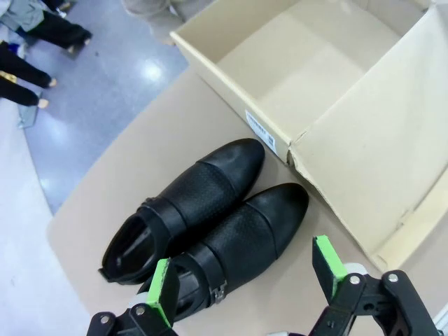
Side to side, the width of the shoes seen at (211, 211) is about 0.073 meters.
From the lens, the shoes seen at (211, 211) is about 0.306 meters away.
